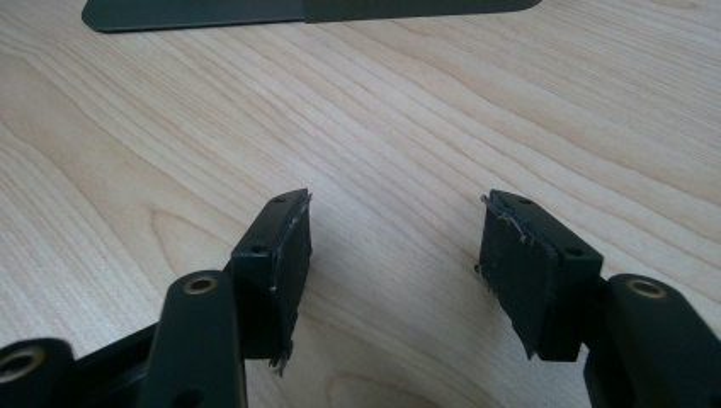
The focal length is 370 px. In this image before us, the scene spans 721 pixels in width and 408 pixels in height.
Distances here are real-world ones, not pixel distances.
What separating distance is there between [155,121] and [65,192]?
38mm

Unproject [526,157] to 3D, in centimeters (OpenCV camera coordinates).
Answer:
(5.8, -1.6, 12.8)

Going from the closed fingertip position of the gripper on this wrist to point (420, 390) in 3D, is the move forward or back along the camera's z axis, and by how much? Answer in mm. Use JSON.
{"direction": "back", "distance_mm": 21}

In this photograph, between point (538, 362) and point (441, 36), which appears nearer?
point (538, 362)

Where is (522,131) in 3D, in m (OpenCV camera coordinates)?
(0.059, -0.026, 0.133)

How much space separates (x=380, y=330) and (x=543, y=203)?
0.07 meters

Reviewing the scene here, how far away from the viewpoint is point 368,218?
0.12 meters

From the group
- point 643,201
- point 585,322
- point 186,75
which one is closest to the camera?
point 585,322

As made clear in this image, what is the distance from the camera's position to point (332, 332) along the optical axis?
9.9cm

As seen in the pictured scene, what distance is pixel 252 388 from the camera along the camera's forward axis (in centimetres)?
9.2

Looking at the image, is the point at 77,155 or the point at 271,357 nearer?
the point at 271,357

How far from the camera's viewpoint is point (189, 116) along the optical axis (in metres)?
0.14

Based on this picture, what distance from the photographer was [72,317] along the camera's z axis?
0.10 m

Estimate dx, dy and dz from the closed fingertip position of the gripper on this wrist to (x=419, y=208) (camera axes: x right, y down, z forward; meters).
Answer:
(0.010, -0.005, 0.005)

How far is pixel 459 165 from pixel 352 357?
71 mm

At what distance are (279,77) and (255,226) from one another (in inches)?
3.54

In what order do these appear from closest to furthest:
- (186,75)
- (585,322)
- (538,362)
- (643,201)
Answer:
(585,322)
(538,362)
(643,201)
(186,75)

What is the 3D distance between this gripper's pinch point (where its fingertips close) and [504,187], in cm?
4.1

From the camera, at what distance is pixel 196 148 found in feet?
0.43

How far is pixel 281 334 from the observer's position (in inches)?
2.86

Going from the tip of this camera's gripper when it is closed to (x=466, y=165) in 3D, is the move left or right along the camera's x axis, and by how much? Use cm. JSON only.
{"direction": "right", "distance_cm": 2.8}

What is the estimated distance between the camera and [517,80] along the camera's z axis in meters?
0.15

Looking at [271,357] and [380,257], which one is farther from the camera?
[380,257]

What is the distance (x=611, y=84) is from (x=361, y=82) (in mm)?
99

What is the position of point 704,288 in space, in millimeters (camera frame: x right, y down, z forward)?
(98, 24, 104)

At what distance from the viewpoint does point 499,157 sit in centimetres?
12.8

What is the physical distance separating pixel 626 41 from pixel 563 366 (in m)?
0.14
